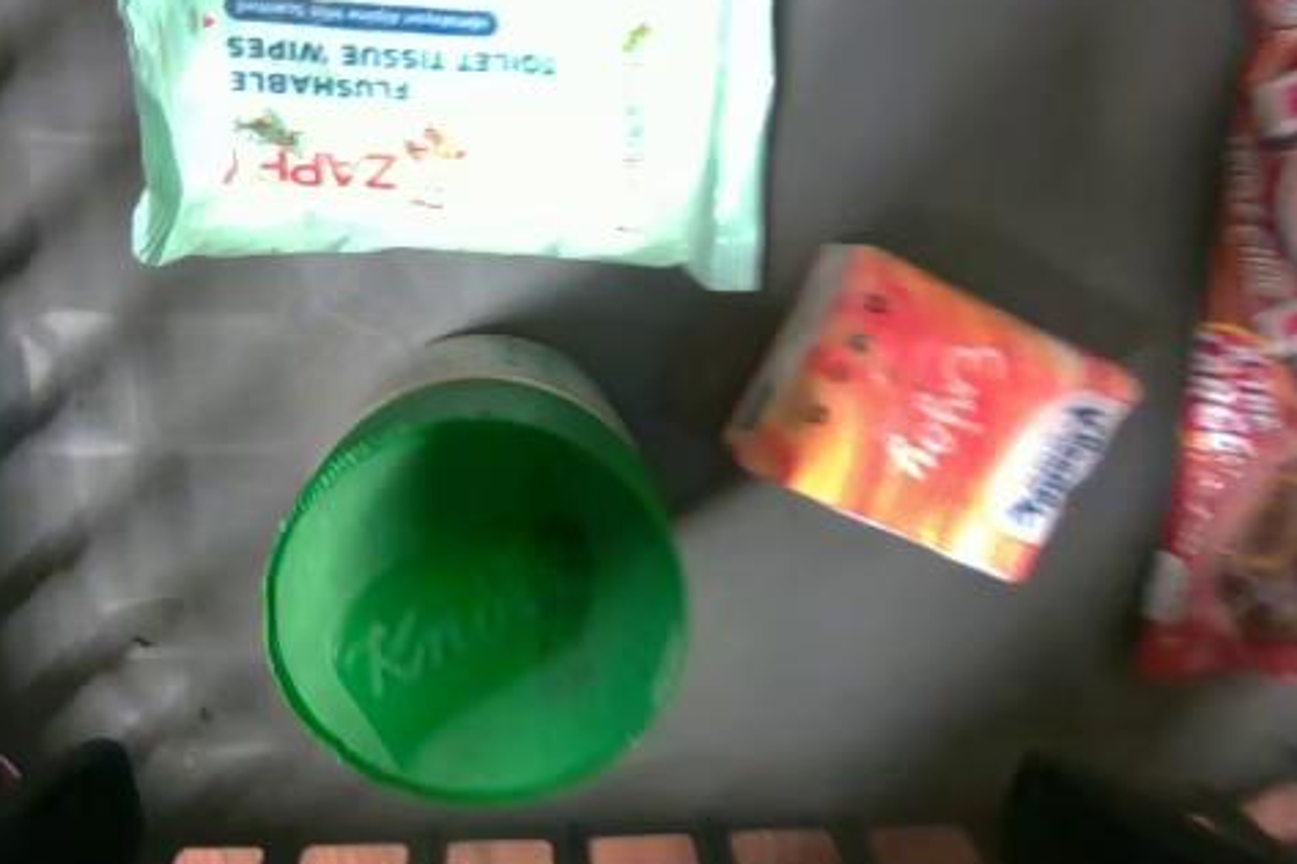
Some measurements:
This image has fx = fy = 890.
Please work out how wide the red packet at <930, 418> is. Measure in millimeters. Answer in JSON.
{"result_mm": 51}

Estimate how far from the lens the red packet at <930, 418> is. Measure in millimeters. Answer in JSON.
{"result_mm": 188}

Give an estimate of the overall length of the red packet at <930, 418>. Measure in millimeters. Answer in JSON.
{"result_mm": 73}

